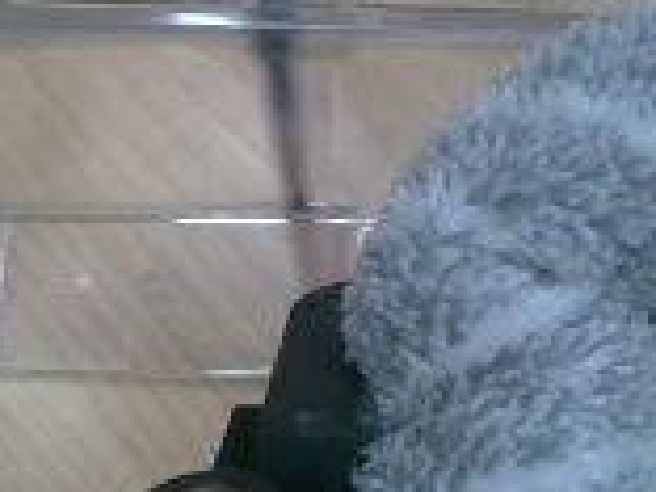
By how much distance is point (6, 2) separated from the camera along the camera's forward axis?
0.242 meters

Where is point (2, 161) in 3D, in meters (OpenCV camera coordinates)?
(-0.076, -0.019, 0.222)

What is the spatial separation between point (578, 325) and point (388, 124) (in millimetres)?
150

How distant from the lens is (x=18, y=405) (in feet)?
0.647

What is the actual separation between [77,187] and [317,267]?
0.059 metres

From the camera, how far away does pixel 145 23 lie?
0.238 m

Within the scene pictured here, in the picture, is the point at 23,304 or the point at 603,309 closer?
the point at 603,309

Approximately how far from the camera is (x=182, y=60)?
0.232 m

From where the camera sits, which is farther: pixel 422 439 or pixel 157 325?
pixel 157 325

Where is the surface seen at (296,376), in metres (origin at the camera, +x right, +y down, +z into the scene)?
(-0.003, 0.012, 0.086)

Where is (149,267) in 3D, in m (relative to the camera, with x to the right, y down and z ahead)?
(-0.039, 0.005, 0.209)

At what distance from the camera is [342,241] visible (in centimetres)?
20.9

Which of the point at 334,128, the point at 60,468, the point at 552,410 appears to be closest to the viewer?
the point at 552,410

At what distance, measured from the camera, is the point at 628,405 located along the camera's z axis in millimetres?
74

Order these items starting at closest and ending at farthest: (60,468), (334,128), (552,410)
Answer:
(552,410)
(60,468)
(334,128)

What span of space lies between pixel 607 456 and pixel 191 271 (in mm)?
147

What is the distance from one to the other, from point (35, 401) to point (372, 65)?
111 mm

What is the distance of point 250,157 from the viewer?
0.220m

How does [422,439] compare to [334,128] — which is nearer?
[422,439]

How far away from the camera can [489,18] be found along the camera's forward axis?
0.768 ft

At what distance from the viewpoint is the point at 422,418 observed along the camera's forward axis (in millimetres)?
77

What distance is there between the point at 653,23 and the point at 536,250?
0.080 feet
